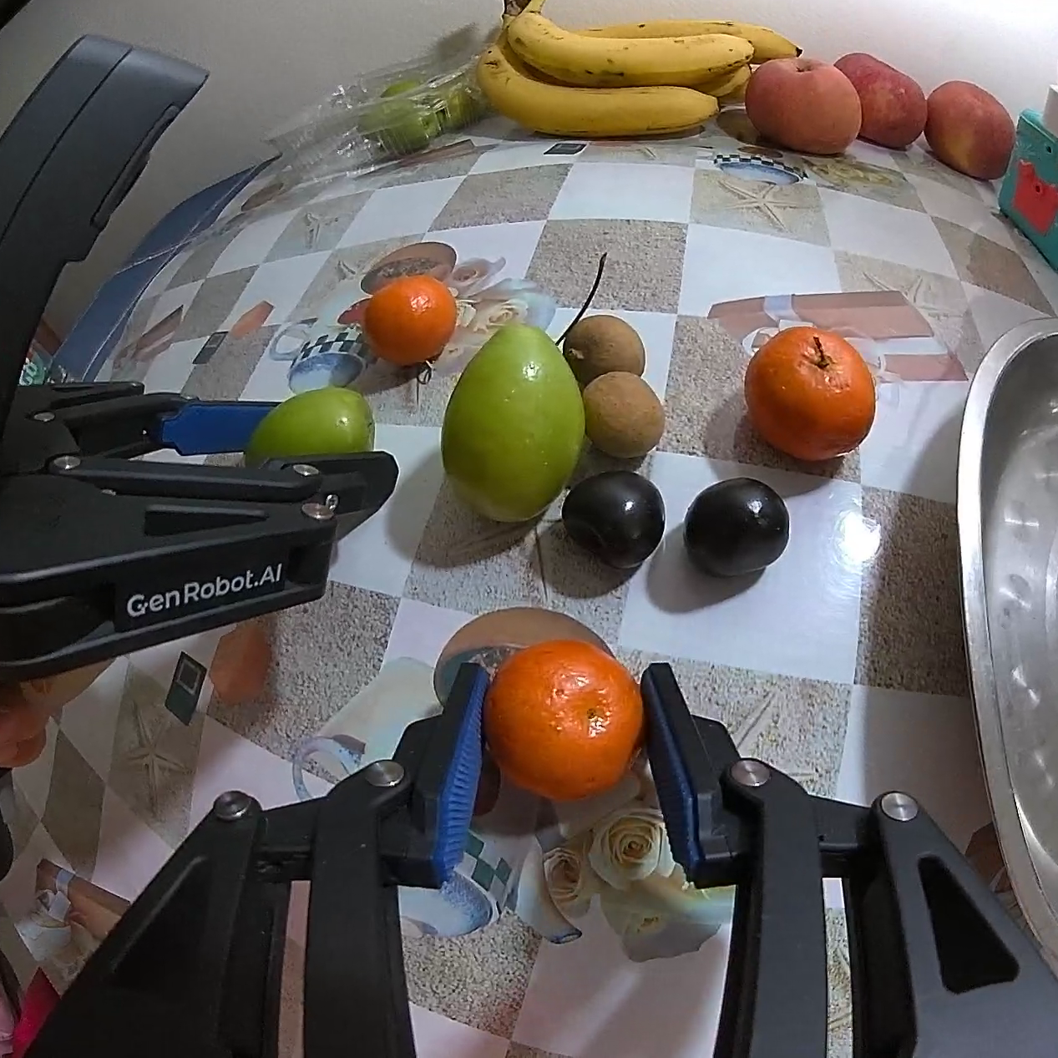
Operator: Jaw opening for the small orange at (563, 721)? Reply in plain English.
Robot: Measured across, the small orange at (563, 721) comes to 3.4 cm.
